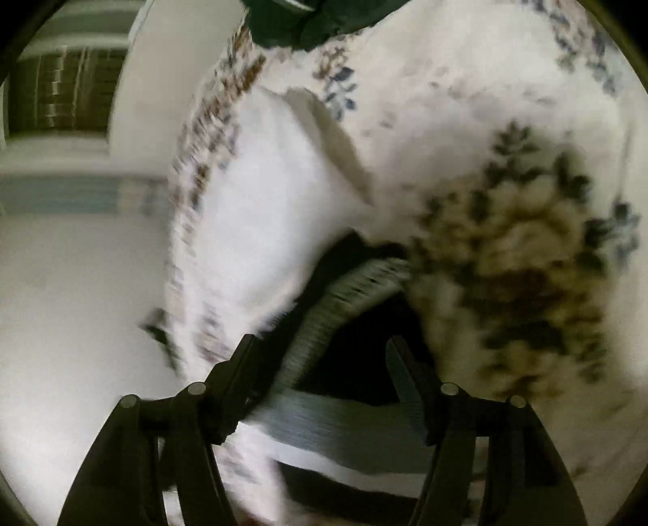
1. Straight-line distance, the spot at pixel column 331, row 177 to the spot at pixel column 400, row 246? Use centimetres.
8.2 centimeters.
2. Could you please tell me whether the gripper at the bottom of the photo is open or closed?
The gripper is open, with a gap between its two fingers.
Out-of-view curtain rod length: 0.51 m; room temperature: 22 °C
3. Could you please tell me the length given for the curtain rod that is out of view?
The curtain rod's length is given as 0.51 m.
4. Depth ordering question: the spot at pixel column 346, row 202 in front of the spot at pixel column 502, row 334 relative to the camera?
No.
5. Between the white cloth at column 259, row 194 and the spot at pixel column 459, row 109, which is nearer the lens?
The spot at pixel column 459, row 109.
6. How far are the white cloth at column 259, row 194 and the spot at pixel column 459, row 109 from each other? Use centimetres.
22.1 centimeters.
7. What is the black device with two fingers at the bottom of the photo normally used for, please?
Gripping and picking up objects
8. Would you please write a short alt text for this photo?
A black two-fingered gripper reaches toward striped and white fabric lying on a floral-patterned cover.
